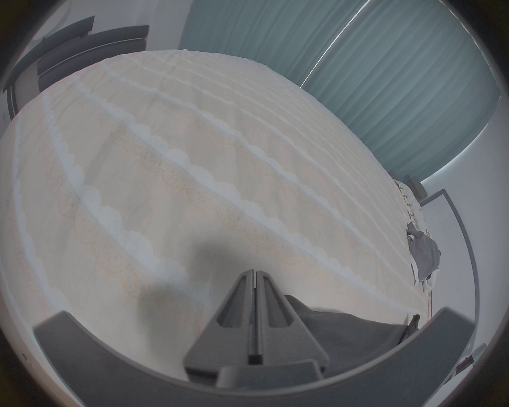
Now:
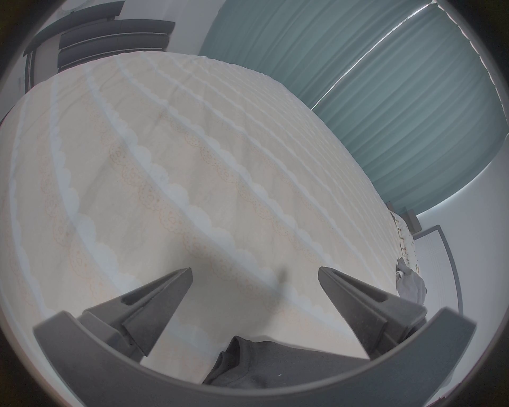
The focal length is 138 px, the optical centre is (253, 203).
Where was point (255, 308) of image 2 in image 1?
[269, 258]
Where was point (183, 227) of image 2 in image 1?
[186, 183]
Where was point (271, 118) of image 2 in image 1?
[260, 93]
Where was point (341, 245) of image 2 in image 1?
[347, 202]
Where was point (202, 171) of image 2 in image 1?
[199, 137]
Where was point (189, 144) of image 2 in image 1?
[183, 118]
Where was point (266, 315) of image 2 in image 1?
[282, 266]
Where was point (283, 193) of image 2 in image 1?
[281, 153]
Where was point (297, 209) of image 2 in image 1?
[297, 167]
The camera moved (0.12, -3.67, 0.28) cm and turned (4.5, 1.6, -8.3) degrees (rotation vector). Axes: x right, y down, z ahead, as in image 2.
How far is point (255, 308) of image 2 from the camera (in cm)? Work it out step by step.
Match in image 1: (269, 258)
Lens distortion: too large to triangulate
Depth by eye: about 10.4 cm
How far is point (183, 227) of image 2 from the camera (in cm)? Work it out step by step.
Match in image 1: (186, 183)
Lens distortion: too large to triangulate
Depth by eye: about 10.6 cm
